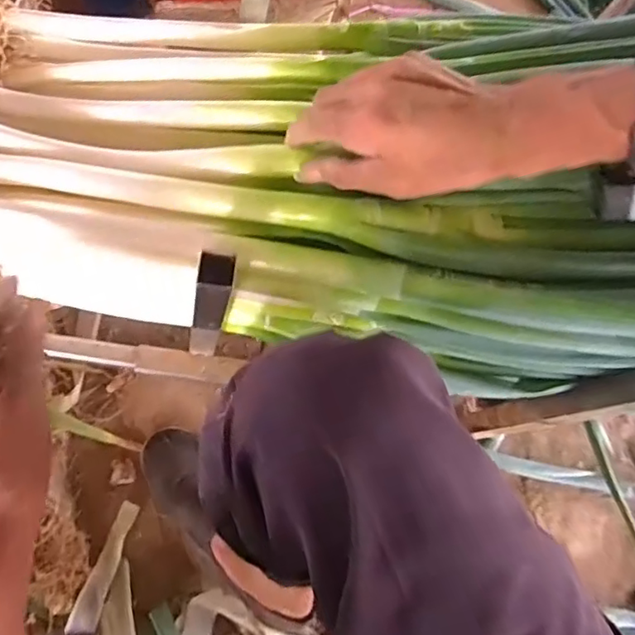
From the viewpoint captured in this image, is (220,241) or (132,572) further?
(132,572)

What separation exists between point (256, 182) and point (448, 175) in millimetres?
140

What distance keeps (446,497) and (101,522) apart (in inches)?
22.68

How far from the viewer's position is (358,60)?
17.16 inches

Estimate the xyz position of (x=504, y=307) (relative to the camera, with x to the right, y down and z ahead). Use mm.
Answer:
(119, -12, 402)

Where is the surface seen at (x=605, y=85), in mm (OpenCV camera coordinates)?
(153, -128, 315)

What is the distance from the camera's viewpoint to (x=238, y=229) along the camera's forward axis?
1.384 feet

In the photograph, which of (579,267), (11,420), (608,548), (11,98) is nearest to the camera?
(11,420)

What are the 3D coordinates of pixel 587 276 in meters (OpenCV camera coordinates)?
(0.166, -0.032, 0.391)

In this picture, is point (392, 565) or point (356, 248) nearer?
point (392, 565)

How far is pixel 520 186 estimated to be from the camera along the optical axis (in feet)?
1.311

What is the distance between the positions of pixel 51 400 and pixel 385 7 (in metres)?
0.957

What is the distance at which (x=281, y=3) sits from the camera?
776 millimetres

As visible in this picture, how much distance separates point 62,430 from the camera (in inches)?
29.26

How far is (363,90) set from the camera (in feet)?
1.145

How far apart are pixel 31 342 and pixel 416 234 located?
10.49 inches

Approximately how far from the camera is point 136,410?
30.61 inches

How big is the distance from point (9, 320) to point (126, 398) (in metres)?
0.455

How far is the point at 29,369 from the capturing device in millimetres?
335

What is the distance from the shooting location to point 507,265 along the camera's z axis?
39.5cm

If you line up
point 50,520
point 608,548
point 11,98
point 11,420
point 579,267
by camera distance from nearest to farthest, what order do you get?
point 11,420
point 579,267
point 11,98
point 50,520
point 608,548

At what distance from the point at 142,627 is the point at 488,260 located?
0.622 m

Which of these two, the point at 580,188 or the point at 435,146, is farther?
the point at 580,188
